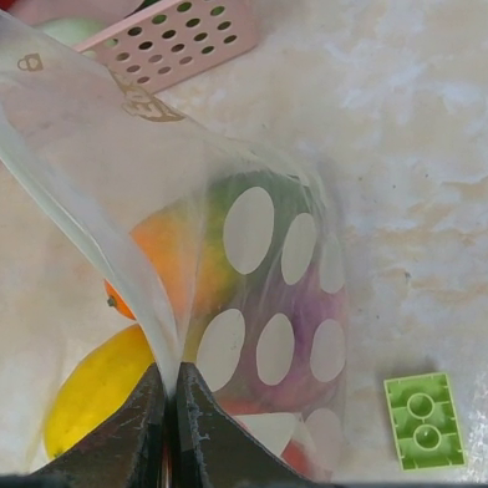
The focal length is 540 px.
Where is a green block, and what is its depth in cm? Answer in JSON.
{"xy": [418, 398], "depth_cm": 28.2}
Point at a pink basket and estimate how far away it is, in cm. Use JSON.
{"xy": [192, 31], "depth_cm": 30.8}
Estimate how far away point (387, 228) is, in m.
0.310
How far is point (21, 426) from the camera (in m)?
0.373
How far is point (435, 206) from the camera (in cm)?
30.4
